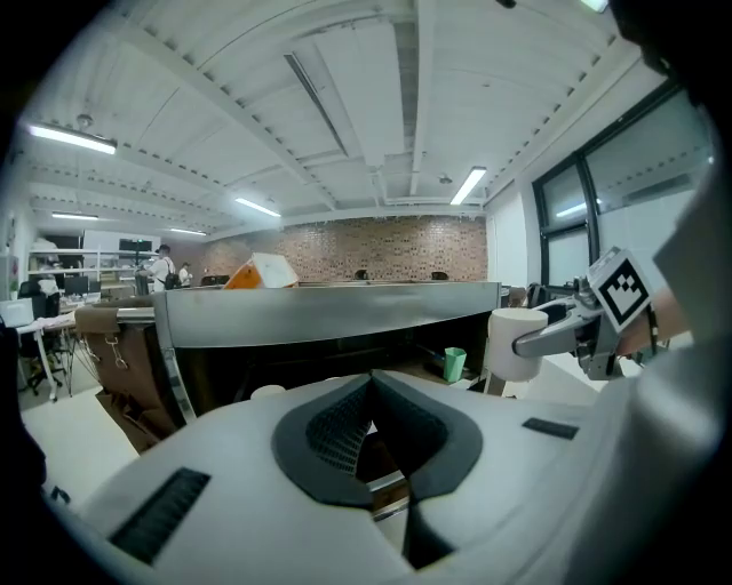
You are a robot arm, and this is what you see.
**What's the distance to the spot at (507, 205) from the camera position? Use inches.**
96.1 inches

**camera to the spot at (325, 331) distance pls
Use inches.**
9.7 inches

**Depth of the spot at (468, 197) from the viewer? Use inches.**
118.4 inches

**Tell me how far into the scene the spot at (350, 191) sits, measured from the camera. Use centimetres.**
323.2 centimetres

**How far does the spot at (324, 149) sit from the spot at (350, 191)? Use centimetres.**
130.8 centimetres

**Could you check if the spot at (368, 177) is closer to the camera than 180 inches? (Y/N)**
Y

